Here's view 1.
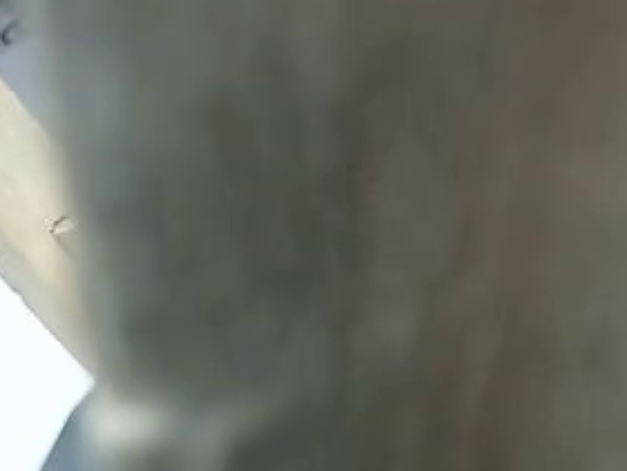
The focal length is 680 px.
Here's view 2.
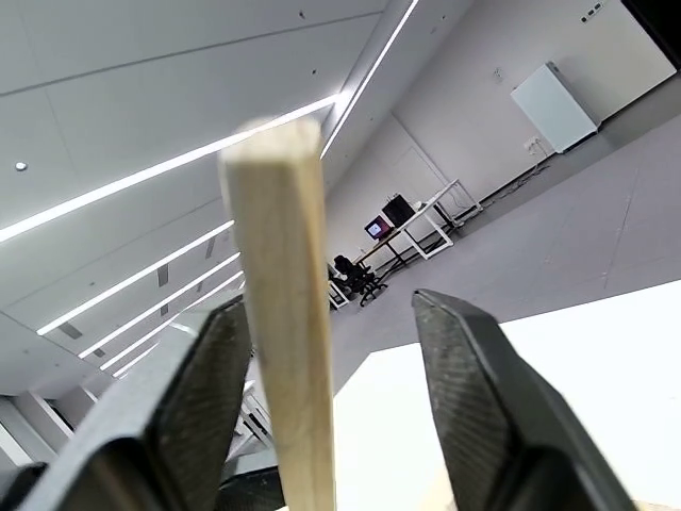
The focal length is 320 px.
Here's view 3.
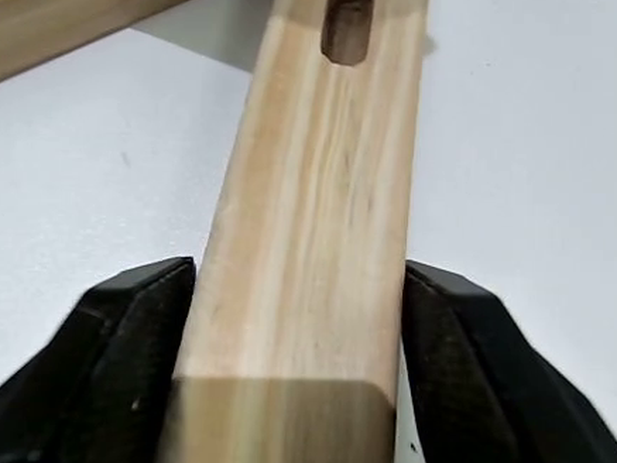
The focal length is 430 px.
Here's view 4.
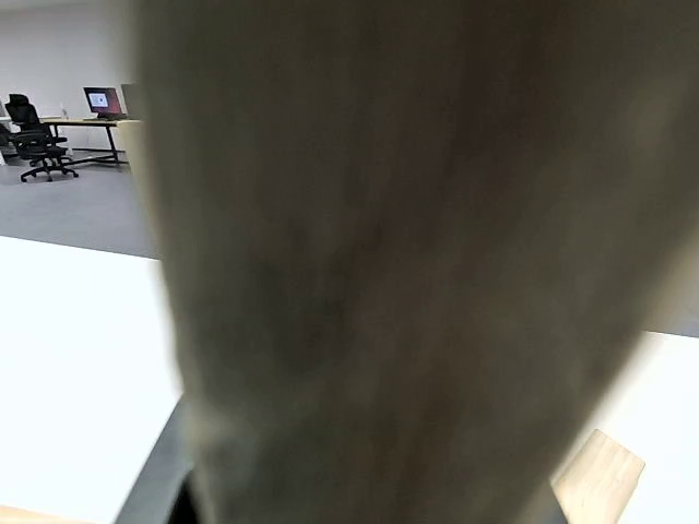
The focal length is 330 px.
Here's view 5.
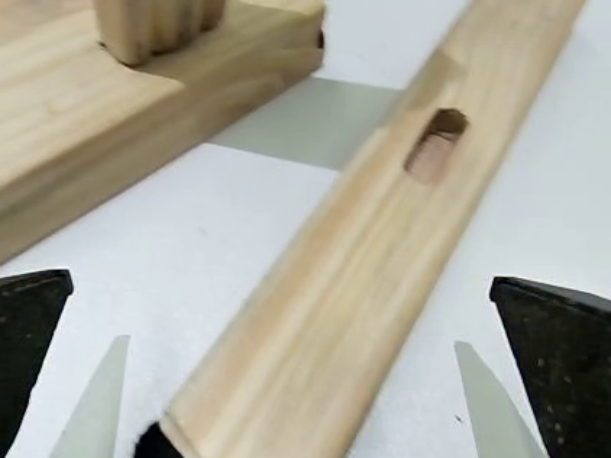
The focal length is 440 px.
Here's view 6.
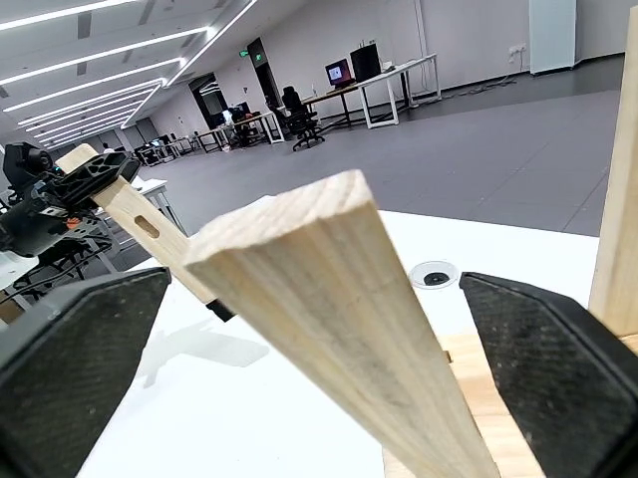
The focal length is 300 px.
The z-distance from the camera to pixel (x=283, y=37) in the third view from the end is 4.8 cm.
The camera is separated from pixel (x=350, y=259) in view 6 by 6.2 cm.
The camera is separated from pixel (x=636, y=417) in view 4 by 26.6 cm.
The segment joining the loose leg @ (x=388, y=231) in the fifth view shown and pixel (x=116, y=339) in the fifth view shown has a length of 8.1 cm.
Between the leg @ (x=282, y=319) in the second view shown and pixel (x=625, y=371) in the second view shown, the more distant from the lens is pixel (x=625, y=371) in the second view shown.
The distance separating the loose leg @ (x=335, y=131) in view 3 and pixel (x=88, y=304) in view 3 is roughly 6.4 cm.
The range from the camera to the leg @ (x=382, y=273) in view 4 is 5.7 cm.
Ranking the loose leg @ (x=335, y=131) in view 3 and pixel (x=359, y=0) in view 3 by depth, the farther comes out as pixel (x=359, y=0) in view 3.
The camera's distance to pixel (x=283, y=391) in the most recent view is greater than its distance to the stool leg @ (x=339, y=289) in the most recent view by 23.2 cm.
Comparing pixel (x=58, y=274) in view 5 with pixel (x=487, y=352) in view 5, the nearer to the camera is pixel (x=58, y=274) in view 5.
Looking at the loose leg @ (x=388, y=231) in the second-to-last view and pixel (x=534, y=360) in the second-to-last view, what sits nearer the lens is pixel (x=534, y=360) in the second-to-last view.
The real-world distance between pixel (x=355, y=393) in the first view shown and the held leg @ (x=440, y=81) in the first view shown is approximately 2.4 cm.
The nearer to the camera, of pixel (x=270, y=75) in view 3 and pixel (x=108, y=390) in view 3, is pixel (x=108, y=390) in view 3.
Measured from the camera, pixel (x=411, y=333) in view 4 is 6.1 cm away.
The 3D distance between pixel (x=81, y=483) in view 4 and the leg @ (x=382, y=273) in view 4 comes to 26.8 cm.
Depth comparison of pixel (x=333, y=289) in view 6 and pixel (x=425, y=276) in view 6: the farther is pixel (x=425, y=276) in view 6.
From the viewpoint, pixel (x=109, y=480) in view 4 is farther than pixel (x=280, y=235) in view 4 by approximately 15.6 cm.
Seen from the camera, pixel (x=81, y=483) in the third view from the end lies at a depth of 21.0 cm.
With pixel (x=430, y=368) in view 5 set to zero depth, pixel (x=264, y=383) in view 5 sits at -2.9 cm.
